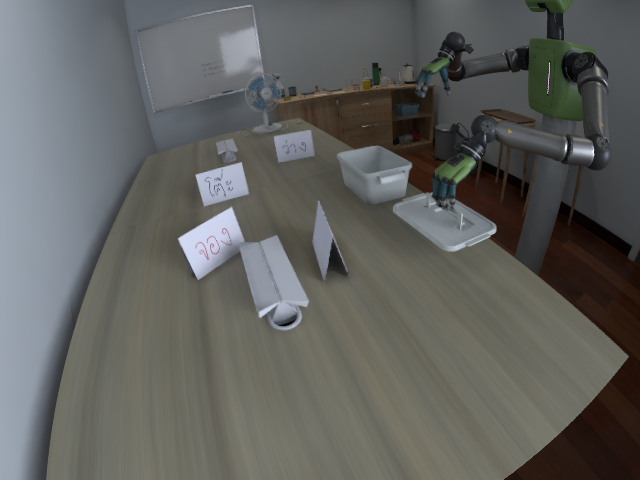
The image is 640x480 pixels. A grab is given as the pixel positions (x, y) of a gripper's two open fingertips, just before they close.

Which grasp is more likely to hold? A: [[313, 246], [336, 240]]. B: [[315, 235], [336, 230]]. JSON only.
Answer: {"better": "B", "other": "off_balance"}

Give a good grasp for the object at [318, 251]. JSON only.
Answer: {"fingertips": [[311, 227], [334, 223]]}

